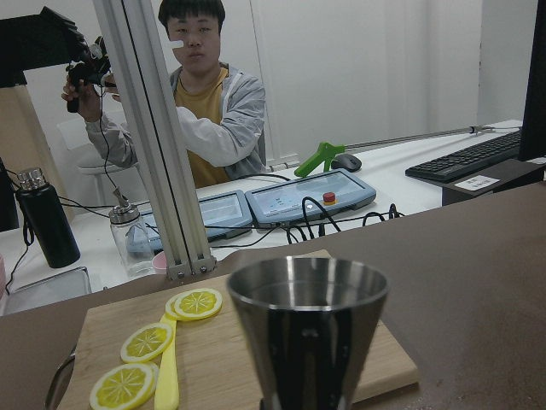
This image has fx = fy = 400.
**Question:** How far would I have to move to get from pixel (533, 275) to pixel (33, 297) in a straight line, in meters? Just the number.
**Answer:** 0.80

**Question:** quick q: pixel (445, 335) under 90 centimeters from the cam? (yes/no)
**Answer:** Yes

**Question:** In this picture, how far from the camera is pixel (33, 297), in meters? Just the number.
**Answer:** 0.73

